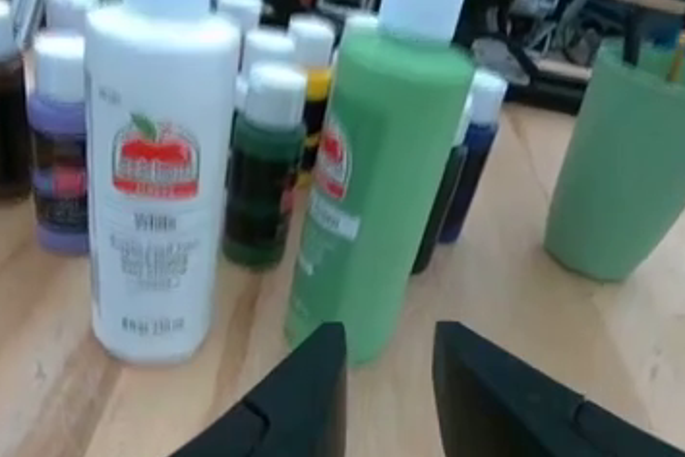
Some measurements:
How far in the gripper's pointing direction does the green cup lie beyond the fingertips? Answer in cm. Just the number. 21.3
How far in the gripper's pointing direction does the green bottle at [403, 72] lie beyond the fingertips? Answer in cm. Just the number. 11.5
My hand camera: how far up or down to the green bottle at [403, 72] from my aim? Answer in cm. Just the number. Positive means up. +3.5
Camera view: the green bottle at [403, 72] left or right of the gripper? right
